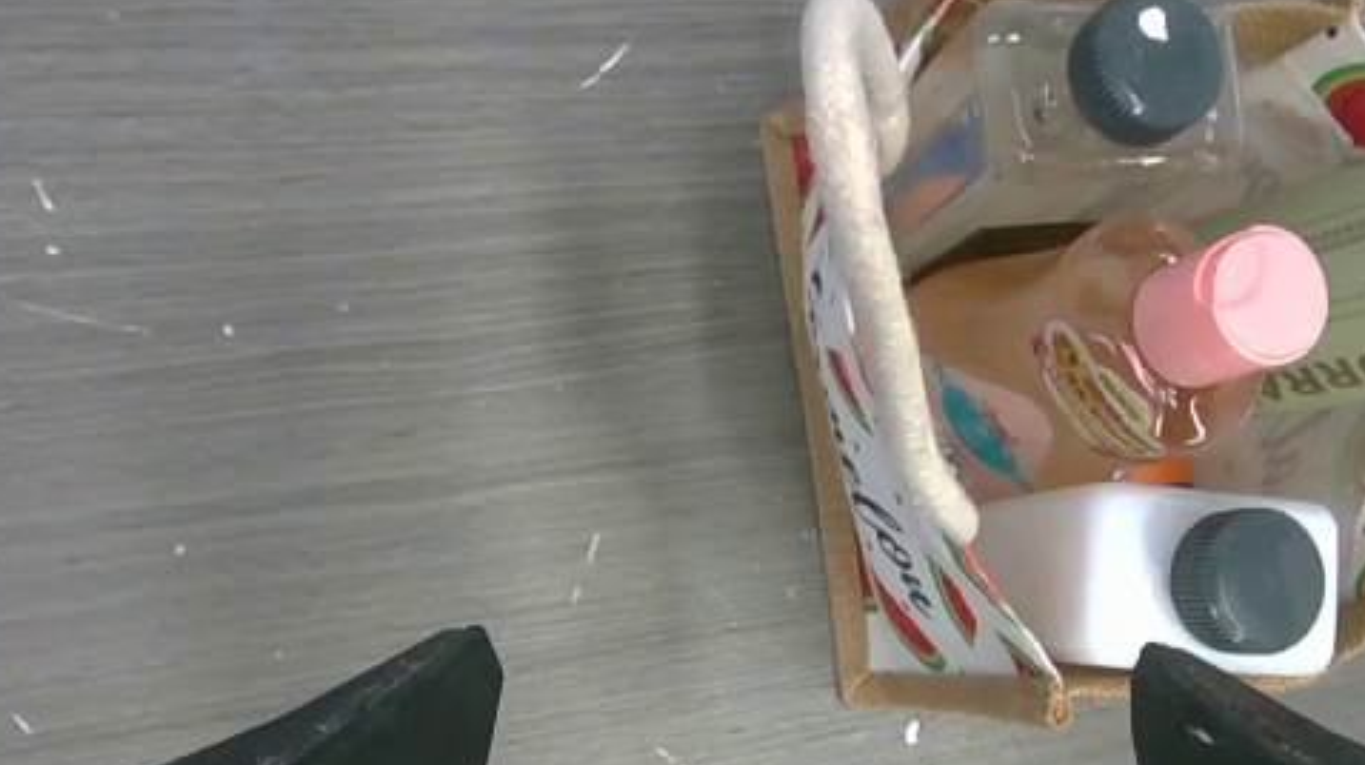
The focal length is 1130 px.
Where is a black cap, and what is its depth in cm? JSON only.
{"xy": [1149, 64], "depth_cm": 25.8}
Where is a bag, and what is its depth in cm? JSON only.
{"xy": [926, 635], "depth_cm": 34.0}
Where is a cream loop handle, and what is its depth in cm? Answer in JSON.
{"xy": [858, 115], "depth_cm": 16.8}
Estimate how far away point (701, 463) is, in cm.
40.7
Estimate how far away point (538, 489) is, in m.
0.391
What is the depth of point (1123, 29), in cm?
25.7
